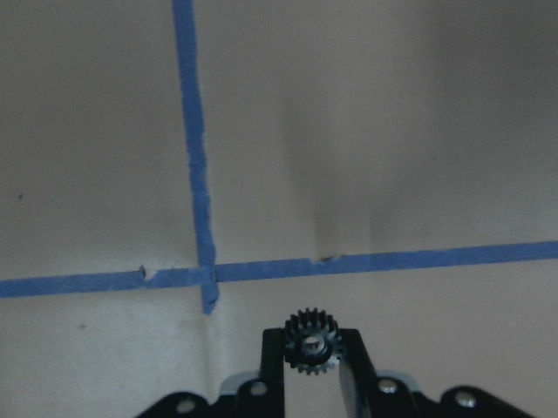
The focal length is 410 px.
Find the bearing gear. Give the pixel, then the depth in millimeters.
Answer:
[310, 340], 150 millimeters

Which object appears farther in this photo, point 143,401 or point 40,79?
point 143,401

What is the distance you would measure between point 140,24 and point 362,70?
0.112m

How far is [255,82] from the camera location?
205 millimetres

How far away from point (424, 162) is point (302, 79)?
77mm

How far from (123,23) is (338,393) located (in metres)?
0.228

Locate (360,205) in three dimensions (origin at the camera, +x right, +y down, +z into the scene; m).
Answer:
(0.042, -0.002, 0.216)

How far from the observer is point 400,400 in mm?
107

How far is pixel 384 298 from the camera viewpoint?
0.224 metres

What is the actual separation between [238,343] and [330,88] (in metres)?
0.146

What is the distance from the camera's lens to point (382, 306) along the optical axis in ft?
0.737

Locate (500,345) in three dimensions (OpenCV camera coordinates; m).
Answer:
(0.125, 0.078, 0.230)

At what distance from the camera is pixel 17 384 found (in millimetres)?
225

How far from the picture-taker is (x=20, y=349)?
222mm

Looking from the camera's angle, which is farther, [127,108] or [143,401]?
[143,401]

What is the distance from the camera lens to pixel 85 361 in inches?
8.82

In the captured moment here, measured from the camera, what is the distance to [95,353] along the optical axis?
8.80 inches
